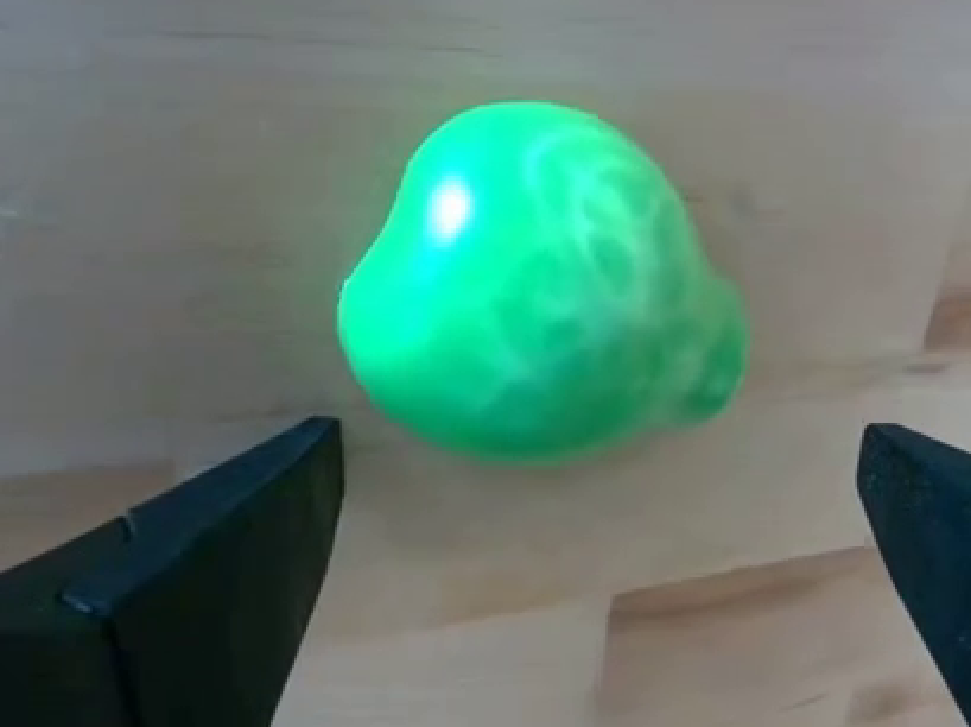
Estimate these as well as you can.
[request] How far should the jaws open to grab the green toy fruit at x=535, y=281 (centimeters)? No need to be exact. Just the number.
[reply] 4
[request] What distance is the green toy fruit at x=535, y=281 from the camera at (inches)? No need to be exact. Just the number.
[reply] 3
